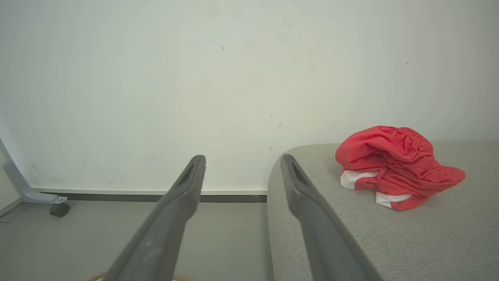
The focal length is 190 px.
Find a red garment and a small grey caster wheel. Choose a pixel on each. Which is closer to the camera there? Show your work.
Red garment: pixel (385, 150), depth ≈ 30.5 cm
Small grey caster wheel: pixel (59, 209), depth ≈ 76.7 cm
Compare the depths: 30.5 < 76.7
Answer: red garment
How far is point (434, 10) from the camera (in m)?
0.47
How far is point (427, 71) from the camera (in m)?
0.54
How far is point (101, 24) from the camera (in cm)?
54.6
